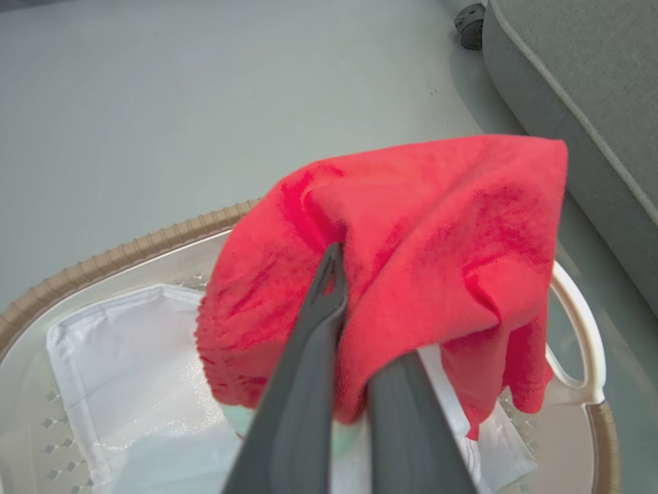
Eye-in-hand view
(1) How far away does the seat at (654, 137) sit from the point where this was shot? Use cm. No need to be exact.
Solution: roughly 26 cm
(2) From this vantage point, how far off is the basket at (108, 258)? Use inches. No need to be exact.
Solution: roughly 7 in
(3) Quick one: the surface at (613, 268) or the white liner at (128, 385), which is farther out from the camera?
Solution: the surface at (613, 268)
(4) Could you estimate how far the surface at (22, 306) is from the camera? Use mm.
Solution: roughly 153 mm
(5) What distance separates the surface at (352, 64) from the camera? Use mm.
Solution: roughly 440 mm
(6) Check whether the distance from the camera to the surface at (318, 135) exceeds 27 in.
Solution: no
